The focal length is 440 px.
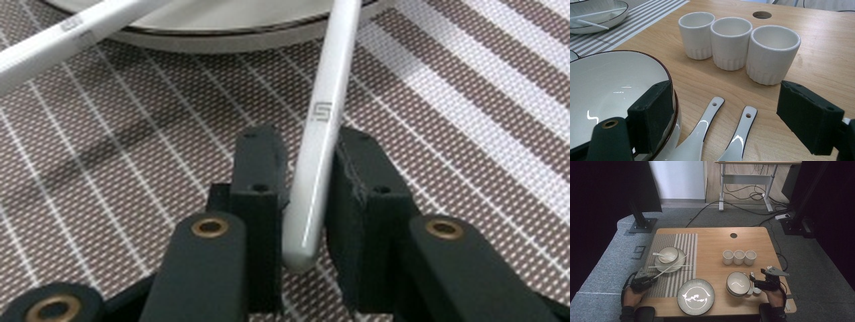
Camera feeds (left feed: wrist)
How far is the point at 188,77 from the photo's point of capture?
14.9cm

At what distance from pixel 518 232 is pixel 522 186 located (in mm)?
15

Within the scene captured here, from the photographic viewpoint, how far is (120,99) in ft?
0.47

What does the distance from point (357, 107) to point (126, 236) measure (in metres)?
0.08

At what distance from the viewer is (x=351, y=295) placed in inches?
3.30

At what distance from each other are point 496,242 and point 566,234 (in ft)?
0.07

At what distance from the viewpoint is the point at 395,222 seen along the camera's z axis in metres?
0.08

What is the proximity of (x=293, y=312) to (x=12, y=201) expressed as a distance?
3.46 inches

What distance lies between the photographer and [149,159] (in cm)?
13.3

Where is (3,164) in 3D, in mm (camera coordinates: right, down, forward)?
(-88, 1, 132)

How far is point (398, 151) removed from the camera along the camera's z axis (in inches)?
5.31

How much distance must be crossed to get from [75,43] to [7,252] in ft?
0.20

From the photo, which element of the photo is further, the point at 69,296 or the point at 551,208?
the point at 551,208

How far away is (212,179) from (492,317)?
90 millimetres

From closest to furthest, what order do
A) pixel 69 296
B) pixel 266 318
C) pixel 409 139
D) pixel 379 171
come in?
pixel 69 296 → pixel 379 171 → pixel 266 318 → pixel 409 139

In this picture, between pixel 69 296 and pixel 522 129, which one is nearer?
pixel 69 296

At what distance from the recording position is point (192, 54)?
154 millimetres

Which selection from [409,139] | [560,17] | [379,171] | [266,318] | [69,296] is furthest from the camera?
[560,17]

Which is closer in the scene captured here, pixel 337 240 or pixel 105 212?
pixel 337 240

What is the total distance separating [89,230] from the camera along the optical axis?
4.80 inches

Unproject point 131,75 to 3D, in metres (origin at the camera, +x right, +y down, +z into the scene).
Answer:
(-0.053, -0.029, 0.149)

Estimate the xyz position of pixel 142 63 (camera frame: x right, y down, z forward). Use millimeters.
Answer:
(-50, -34, 152)

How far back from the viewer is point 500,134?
0.14m
